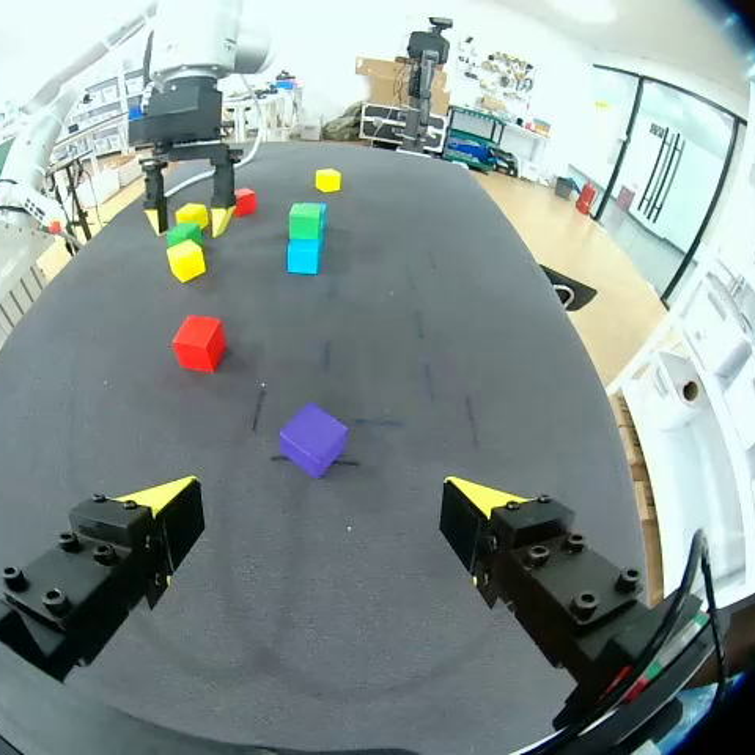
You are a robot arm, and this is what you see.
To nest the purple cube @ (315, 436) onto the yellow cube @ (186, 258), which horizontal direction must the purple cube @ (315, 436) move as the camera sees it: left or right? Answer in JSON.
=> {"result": "left"}
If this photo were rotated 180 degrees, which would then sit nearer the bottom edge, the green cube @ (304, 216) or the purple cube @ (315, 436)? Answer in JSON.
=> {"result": "the green cube"}
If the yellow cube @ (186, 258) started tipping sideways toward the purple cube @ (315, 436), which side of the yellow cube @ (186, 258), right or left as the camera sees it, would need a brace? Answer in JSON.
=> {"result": "right"}
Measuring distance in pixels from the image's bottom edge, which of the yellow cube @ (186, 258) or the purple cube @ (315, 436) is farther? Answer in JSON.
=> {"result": "the yellow cube"}
